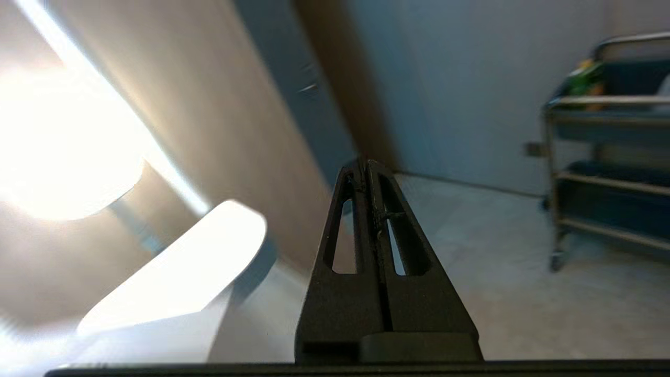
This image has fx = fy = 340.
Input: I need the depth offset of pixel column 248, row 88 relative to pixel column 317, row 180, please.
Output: approximately -7.4in
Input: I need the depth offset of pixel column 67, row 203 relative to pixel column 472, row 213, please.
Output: approximately -54.3in
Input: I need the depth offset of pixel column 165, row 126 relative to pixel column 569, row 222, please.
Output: approximately -20.3in
